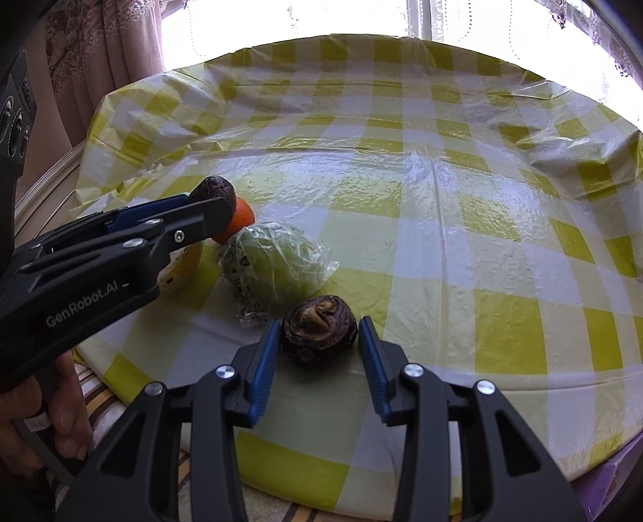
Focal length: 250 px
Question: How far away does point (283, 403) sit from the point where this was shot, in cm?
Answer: About 10.7 cm from the camera.

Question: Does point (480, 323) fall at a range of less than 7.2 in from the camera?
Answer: Yep

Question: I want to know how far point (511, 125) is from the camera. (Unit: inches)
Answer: Somewhere near 10.6 in.

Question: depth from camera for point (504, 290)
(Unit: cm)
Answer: 13.2 cm, roughly.

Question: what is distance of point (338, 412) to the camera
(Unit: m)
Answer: Somewhere near 0.103 m.

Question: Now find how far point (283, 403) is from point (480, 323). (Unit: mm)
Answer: 118 mm or so.

